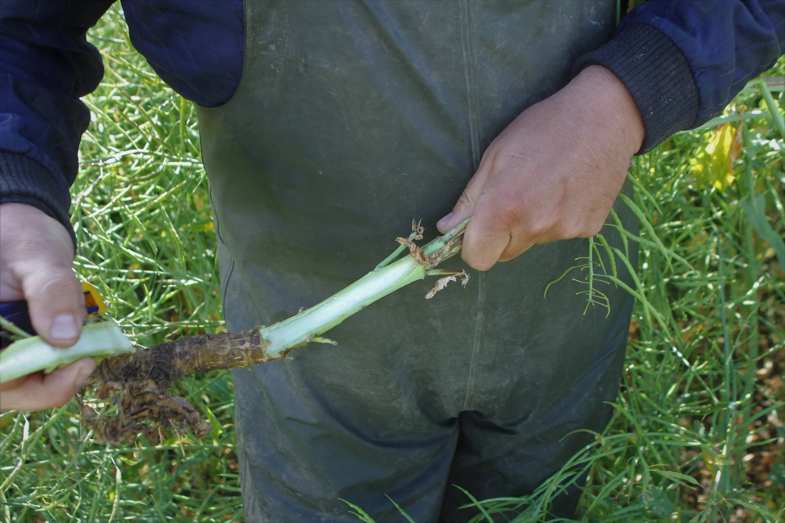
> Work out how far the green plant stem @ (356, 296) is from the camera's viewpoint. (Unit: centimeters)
58.2 centimeters.
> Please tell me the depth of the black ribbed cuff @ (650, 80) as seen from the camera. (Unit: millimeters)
565 millimeters.
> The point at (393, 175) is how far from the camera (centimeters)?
58.5 centimeters.
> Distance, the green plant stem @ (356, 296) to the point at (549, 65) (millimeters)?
189 millimeters.
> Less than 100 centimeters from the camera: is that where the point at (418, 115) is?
Yep.
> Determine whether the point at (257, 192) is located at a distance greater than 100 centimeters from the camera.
Nope.
